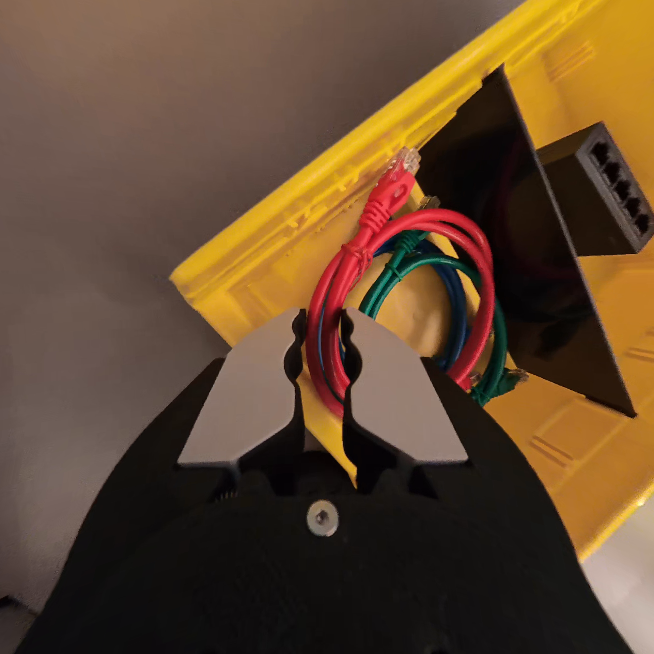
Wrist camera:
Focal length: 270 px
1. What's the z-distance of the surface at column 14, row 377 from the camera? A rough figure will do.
~15 centimeters
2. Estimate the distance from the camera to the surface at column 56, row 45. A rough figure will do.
~14 centimeters
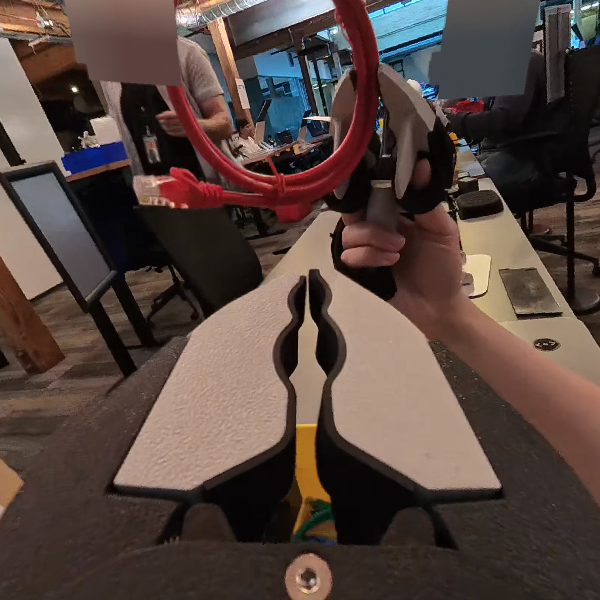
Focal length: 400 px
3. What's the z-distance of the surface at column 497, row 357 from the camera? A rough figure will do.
~29 centimeters
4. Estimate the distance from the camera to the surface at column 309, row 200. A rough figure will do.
~22 centimeters
